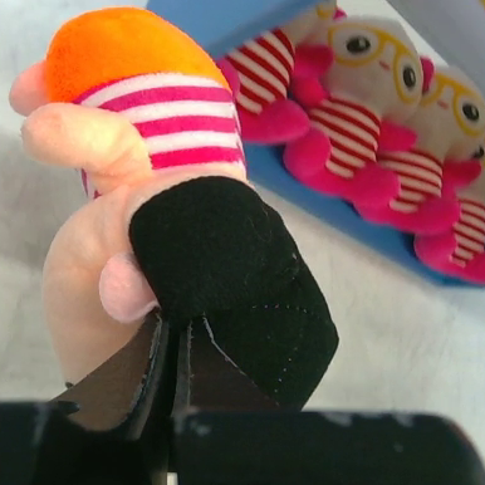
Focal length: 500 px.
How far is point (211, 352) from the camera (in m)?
0.102
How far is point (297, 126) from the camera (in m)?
0.395
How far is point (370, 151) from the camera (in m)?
0.458
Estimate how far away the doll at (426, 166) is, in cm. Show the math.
Real size: about 18.0 cm
Opposite edges: (397, 228), (468, 78)
Size in the image = sqrt((468 - 397)^2 + (228 - 78)^2) = 166 px
Distance = focal length * real size / size in the image = 500 * 18.0 / 166 = 54.2 cm
